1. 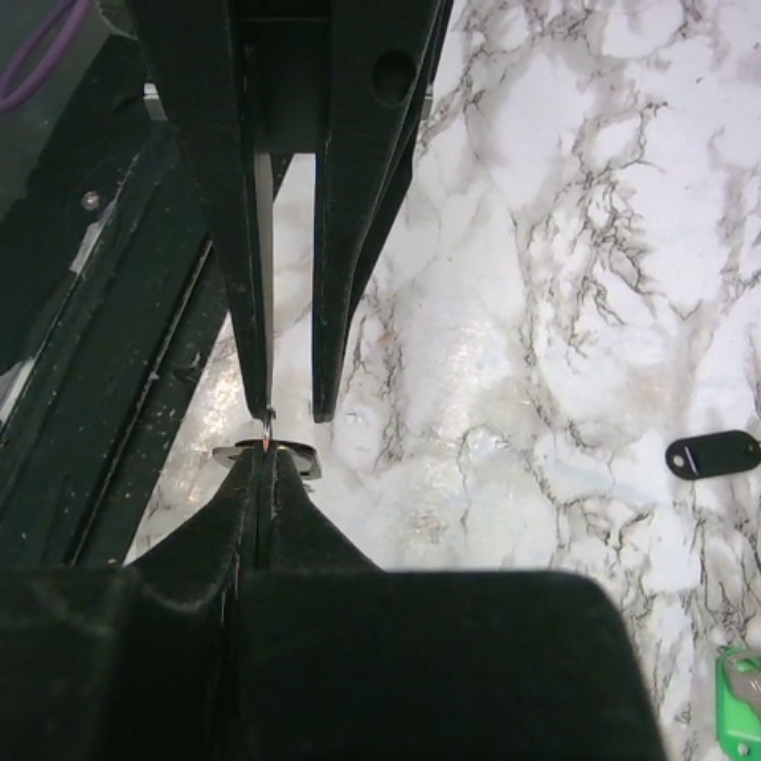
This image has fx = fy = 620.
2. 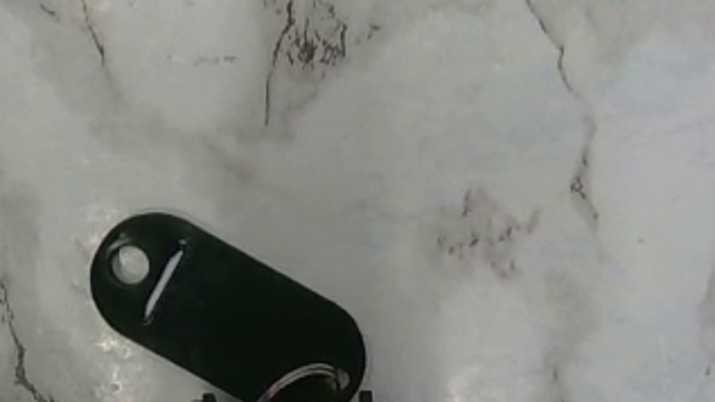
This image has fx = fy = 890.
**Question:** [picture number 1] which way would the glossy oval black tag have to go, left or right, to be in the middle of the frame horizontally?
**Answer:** Left

